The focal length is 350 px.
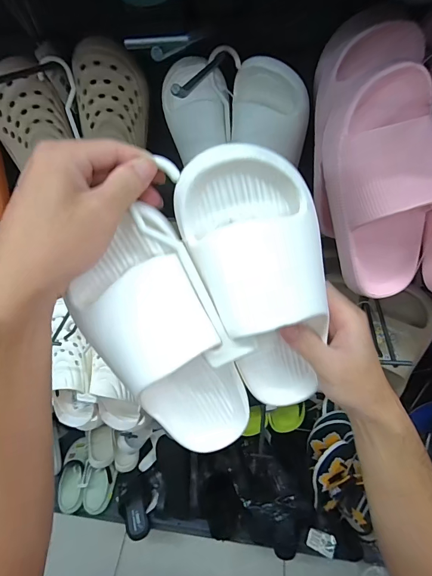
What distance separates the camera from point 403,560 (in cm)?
33.7

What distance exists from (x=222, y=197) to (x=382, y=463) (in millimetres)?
287

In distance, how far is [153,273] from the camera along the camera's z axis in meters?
0.259

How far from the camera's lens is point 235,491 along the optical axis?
1283 millimetres

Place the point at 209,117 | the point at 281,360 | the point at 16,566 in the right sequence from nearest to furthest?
the point at 16,566
the point at 281,360
the point at 209,117

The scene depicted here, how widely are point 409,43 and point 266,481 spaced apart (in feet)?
4.455

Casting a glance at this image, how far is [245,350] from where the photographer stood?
263mm

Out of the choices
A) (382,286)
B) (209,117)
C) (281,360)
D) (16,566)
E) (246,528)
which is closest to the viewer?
(16,566)

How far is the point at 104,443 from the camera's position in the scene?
4.652 feet

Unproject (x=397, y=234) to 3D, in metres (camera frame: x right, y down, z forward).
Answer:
(0.205, -0.060, 0.394)

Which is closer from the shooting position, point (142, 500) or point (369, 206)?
point (369, 206)

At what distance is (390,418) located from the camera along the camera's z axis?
12.24 inches

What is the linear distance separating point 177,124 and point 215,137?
6.7cm

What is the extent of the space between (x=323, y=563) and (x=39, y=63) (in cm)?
168.9

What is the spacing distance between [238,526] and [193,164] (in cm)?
139.7

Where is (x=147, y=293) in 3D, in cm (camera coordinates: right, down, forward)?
(-5.2, 0.4, 26.1)

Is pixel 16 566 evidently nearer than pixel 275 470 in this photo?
Yes

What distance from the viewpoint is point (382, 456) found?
12.87 inches

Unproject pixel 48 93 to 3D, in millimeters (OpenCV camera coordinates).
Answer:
(-253, -292, 525)

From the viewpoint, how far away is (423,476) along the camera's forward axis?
319 mm

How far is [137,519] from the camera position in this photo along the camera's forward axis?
1308 millimetres

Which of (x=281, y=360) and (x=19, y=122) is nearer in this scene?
(x=281, y=360)

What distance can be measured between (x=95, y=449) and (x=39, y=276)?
1.445 m
